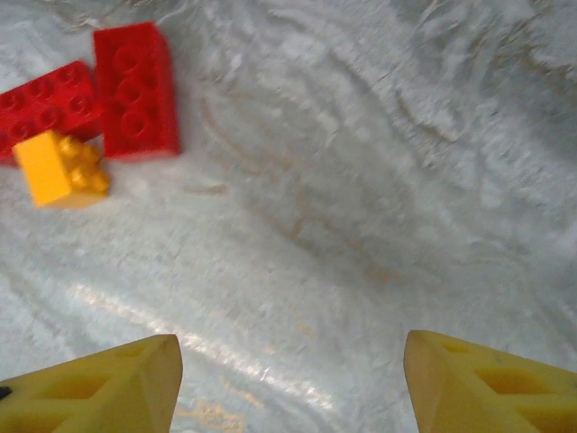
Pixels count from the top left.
Prompt: find the forward offset of the orange-yellow lego at (60, 167) from the fingertips along the approach axis
[1] 2.0 inches
[2] 3.5 inches
Response: 2

Prompt: For this frame, decide whether the end effector is aligned with the orange-yellow lego at (60, 167) to within 2 inches.
[1] Yes
[2] No
Response: 2

